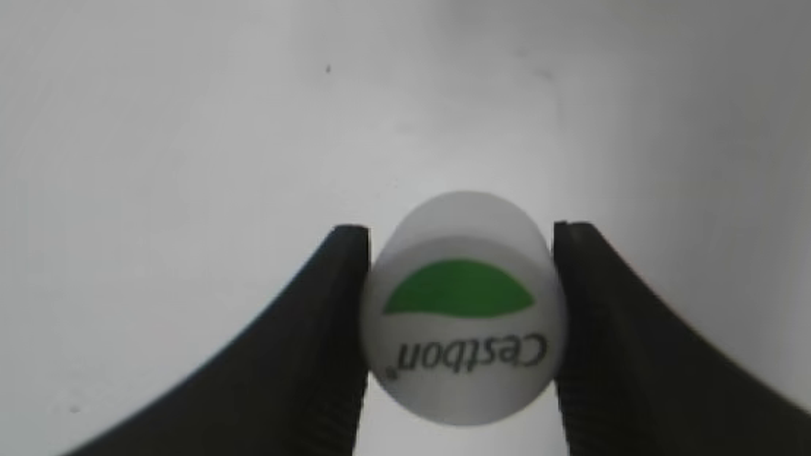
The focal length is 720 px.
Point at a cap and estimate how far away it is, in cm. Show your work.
Pixel: (463, 309)
Opposite edges: (361, 309), (564, 309)
Size in pixels = 564 − 361 = 203 px
Physical size ≈ 2.9 cm
Depth = focal length × physical size / size in pixels = 720 × 2.9 / 203 = 10.3 cm
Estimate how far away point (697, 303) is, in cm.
20.0
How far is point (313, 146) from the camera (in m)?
0.201
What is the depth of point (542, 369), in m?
0.105
